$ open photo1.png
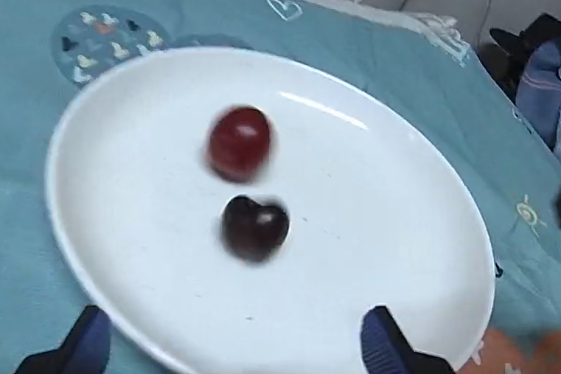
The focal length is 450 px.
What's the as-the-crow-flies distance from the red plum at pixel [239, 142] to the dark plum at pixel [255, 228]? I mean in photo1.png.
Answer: Approximately 5.5 centimetres.
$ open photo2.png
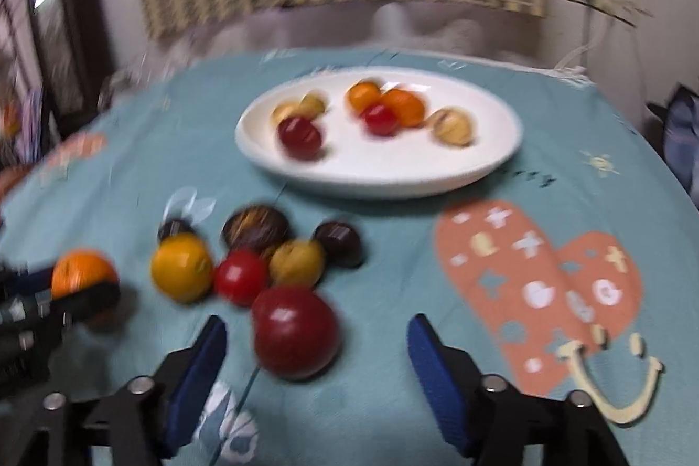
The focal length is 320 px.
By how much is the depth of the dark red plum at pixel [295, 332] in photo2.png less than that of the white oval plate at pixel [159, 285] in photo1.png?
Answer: 7.7 centimetres.
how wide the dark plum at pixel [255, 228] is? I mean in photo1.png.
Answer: Approximately 3.3 centimetres.
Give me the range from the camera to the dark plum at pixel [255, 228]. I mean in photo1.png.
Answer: Approximately 21.6 centimetres.
